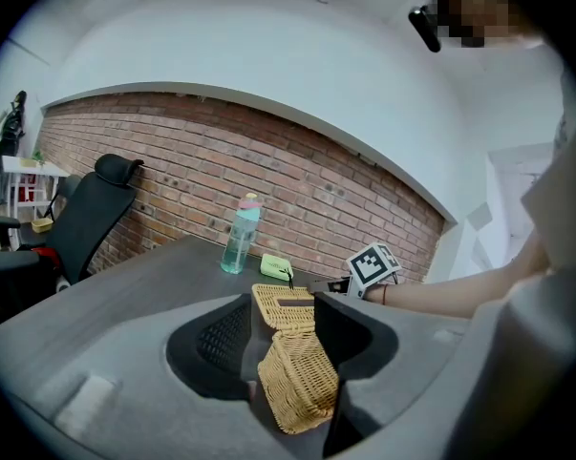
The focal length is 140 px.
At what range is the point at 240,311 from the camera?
0.096 m

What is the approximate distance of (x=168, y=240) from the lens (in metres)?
0.613

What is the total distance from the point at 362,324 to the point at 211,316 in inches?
3.34

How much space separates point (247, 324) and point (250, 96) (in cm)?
74.1

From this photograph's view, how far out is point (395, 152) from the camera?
57.1cm

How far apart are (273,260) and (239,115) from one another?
28.34 inches

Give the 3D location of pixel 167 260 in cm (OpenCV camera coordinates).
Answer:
(-36.8, 9.6, 36.2)

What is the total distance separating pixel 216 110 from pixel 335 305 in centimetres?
88.6

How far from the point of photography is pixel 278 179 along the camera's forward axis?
2.137 feet

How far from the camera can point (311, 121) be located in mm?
533

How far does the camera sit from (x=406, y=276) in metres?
0.874

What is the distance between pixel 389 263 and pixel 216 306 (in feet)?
0.850

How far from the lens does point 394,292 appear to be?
8.37 inches

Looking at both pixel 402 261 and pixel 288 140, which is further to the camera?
pixel 402 261

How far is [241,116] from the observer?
571 mm

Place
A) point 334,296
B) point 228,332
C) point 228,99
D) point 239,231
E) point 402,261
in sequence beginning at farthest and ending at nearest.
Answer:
point 402,261, point 228,99, point 239,231, point 334,296, point 228,332

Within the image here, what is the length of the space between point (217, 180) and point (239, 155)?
6.28 inches

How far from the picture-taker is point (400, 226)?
31.32 inches

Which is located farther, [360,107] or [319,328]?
[360,107]

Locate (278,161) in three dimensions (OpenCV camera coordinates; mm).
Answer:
(-45, -323, 637)

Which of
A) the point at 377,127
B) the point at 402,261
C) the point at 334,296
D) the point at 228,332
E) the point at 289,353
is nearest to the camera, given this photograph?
the point at 228,332

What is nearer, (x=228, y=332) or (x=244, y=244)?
(x=228, y=332)

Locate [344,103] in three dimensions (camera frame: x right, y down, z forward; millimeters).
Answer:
(260, -575, 499)
